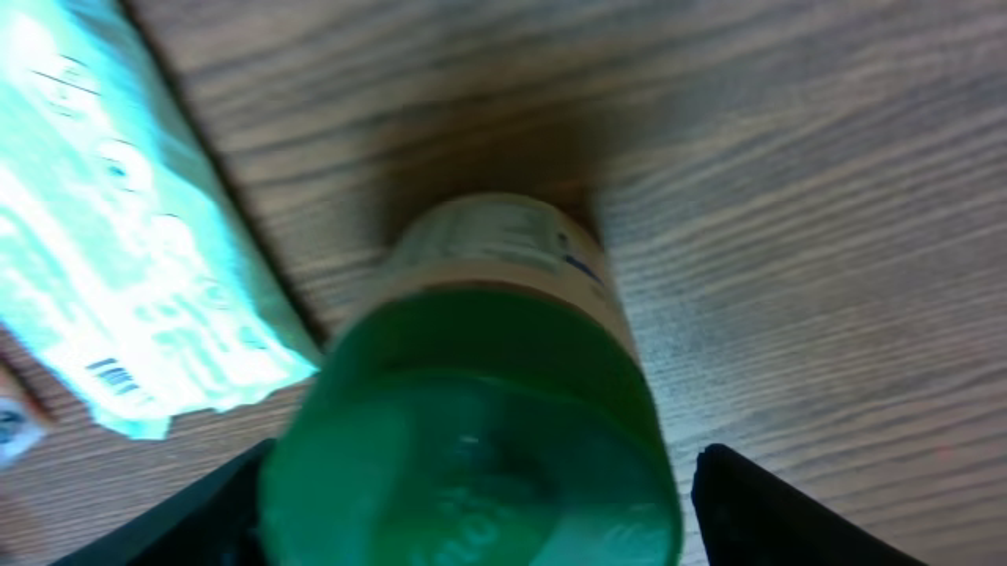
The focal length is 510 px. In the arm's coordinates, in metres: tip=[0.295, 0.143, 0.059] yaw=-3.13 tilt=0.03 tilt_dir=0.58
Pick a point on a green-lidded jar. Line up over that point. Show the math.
Green-lidded jar: at (469, 450)
Spot straight below the gripper: (505, 301)
Gap right in the image ≈ -0.003 m
Gap up in the image ≈ 0.023 m (measured parallel to the ground, though from here the point appears below the landing spot)
Image right, in the arm's axes = (cos(yaw), sin(yaw)) = (cos(-3.13), sin(-3.13)) = (-1.000, -0.012)
Image up, in the arm's axes = (-sin(yaw), cos(yaw)) = (0.012, -1.000)
Move = gap right × image right + gap up × image up = -0.003 × (-1.000, -0.012) + 0.023 × (0.012, -1.000) = (0.003, -0.023) m
Target = tip + move = (0.295, 0.143) + (0.003, -0.023) = (0.298, 0.120) m
Length of the move = √(0.003² + (-0.023)²) = 0.023 m
Lined up to begin with (within 0.02 m)? 0.023 ≥ 0.02, so no
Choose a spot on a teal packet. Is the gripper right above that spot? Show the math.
Teal packet: at (145, 305)
Spot straight below the gripper: (505, 301)
Gap right in the image ≈ -0.097 m
Gap up in the image ≈ 0.007 m
Image right, in the arm's axes = (cos(yaw), sin(yaw)) = (cos(-3.13), sin(-3.13)) = (-1.000, -0.012)
Image up, in the arm's axes = (-sin(yaw), cos(yaw)) = (0.012, -1.000)
Move = gap right × image right + gap up × image up = -0.097 × (-1.000, -0.012) + 0.007 × (0.012, -1.000) = (0.097, -0.006) m
Target = tip + move = (0.295, 0.143) + (0.097, -0.006) = (0.392, 0.137) m
Length of the move = √(0.097² + (-0.006)²) = 0.097 m
Lined up (within 0.02 m)? 0.097 ≥ 0.02, so no
